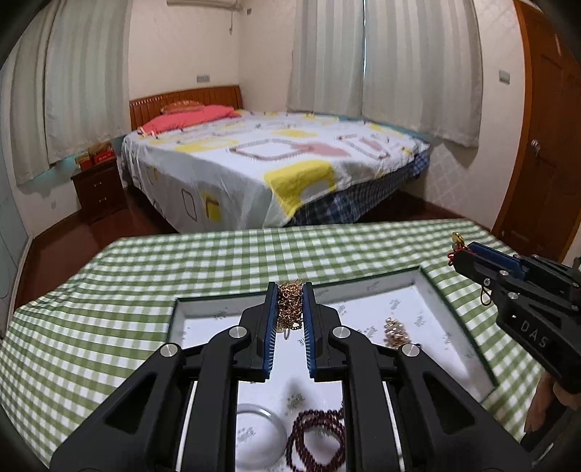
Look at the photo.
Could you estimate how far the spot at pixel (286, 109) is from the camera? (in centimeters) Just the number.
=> 206.7
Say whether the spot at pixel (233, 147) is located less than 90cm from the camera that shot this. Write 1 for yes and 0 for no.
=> 1
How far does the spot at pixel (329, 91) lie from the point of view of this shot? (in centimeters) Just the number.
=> 157.8
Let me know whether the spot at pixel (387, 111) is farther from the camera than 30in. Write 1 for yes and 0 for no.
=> 1
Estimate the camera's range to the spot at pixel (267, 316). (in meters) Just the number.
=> 0.092
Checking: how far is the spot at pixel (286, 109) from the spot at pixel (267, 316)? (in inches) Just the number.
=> 93.6
